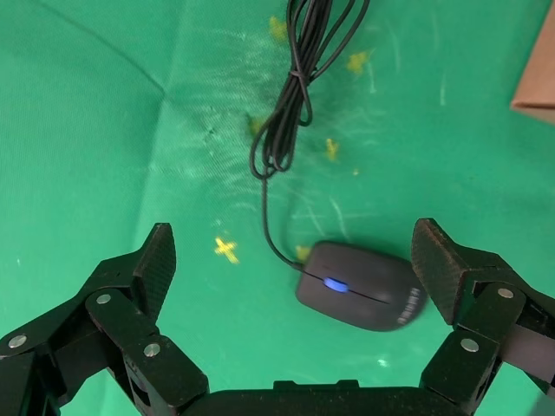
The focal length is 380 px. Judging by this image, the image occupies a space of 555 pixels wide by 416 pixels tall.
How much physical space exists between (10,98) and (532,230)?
41.2 centimetres

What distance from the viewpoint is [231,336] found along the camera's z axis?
29.7 cm

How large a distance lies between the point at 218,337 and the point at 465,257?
0.221 m

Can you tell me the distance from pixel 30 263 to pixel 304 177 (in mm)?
193

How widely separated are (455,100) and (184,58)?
0.199 metres

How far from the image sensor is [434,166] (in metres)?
0.299

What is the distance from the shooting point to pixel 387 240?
0.308 metres

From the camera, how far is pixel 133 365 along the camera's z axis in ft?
0.256

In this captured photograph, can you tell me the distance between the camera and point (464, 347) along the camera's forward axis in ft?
0.264

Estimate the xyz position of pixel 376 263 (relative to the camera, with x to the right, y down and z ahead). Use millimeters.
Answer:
(74, 42, 286)

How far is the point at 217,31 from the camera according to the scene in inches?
9.12

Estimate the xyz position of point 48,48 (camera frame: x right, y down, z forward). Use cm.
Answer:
(-13.0, -9.0, 21.1)

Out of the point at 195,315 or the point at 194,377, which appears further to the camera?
the point at 195,315

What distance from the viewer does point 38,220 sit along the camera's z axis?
0.235m

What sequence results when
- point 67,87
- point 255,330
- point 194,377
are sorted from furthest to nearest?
1. point 255,330
2. point 67,87
3. point 194,377

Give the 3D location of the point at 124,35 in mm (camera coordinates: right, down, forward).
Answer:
(-90, -101, 219)

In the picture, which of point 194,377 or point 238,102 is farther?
point 238,102

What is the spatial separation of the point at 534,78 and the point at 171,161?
0.877 feet

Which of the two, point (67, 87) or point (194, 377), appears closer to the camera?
point (194, 377)

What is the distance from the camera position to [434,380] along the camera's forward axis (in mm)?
73

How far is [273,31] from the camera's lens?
24.0cm

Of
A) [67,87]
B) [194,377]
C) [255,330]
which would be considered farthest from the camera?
[255,330]

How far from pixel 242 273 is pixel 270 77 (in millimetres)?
140
